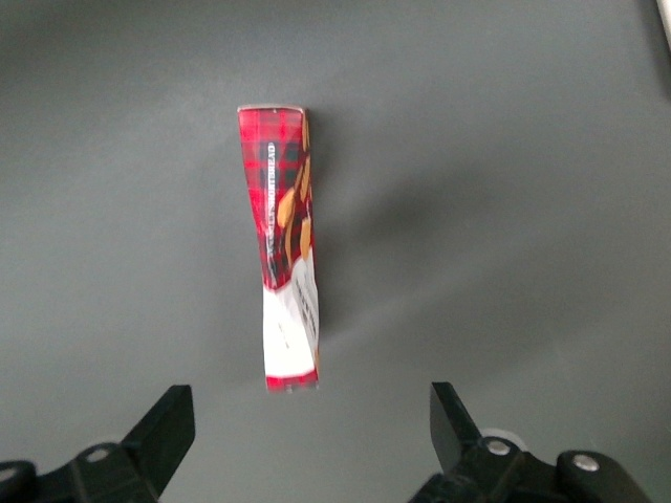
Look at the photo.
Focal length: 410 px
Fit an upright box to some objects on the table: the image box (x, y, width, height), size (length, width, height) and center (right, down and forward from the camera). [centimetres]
- red plaid shortbread packet: [238, 105, 81, 286]; [20.1, 4.3, 11.1]; [-3.8, -0.8, 32.5] cm

